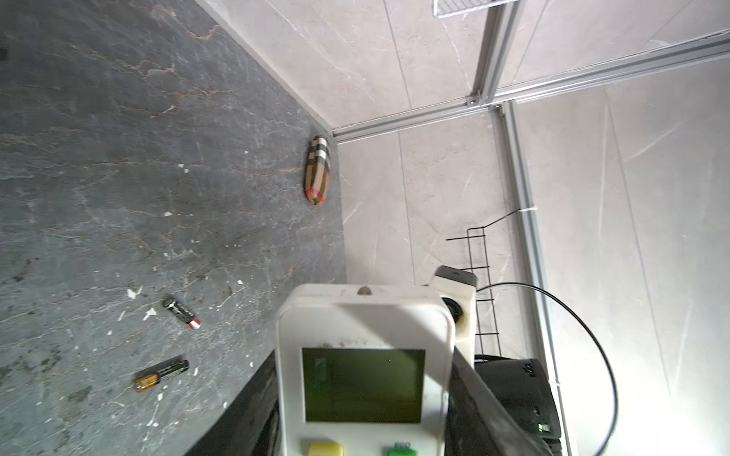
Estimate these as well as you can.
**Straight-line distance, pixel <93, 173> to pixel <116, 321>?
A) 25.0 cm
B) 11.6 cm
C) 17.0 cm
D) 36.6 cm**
B)

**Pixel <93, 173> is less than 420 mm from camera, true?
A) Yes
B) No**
A)

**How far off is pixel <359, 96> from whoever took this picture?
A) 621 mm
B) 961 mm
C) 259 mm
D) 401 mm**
A)

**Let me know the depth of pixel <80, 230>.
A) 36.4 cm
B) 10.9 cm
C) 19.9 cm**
C)

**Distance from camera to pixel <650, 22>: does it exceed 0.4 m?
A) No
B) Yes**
B)

